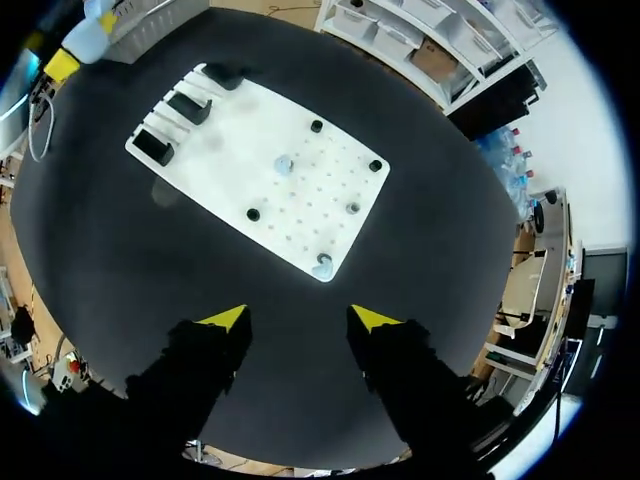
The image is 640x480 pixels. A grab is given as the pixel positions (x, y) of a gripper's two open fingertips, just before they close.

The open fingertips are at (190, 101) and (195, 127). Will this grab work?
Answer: No

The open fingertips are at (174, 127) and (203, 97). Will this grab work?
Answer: Yes

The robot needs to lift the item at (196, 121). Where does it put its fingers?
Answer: [[180, 127], [204, 101]]

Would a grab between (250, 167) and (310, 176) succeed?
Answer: Yes

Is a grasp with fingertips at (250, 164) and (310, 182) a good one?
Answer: Yes

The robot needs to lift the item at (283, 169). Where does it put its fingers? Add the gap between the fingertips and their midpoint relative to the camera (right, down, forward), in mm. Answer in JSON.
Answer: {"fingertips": [[262, 168], [298, 176]], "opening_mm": 37, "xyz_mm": [-26, -60, 200]}

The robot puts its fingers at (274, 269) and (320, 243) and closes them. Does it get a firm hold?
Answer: No

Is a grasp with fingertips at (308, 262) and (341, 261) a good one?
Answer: Yes

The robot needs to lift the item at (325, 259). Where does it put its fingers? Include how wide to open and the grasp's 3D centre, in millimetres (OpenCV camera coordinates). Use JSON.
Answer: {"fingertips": [[311, 270], [338, 252]], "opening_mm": 32, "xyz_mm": [18, 28, 208]}

